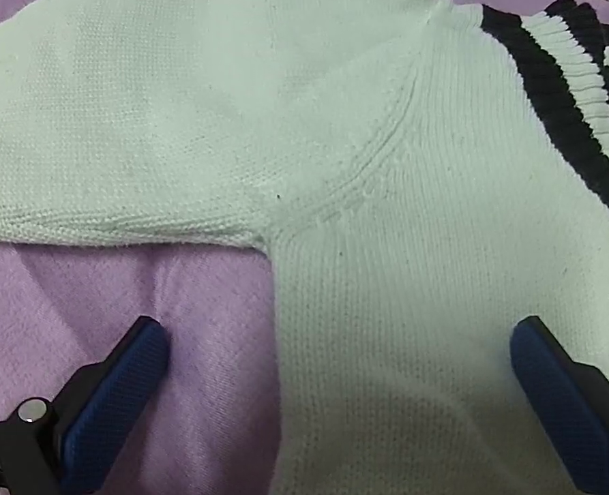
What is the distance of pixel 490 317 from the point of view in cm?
9.9

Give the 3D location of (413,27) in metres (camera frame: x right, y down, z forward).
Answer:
(0.045, -0.093, 0.155)

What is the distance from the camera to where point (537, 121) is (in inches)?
5.36

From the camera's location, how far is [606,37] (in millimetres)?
175

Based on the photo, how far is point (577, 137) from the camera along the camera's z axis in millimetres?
135

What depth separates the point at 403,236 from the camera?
10.9 centimetres

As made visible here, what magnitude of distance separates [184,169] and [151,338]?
5.0 centimetres

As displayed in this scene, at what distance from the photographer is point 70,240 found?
0.348 feet

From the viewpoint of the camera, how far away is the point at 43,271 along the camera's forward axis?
10.4 cm

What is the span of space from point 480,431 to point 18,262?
0.132 metres

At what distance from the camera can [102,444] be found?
2.83 inches

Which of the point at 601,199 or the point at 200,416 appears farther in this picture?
the point at 601,199

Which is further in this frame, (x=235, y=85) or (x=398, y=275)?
(x=235, y=85)

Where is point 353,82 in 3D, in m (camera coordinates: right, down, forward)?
(0.017, -0.057, 0.138)

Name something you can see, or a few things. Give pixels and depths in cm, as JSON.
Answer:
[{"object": "white knitted sweater", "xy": [412, 182], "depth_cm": 11.8}, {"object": "purple blanket", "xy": [2, 304], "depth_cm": 9.7}]

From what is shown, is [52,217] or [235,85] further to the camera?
[235,85]

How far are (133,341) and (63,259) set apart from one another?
0.125 feet

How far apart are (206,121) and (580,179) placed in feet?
0.432
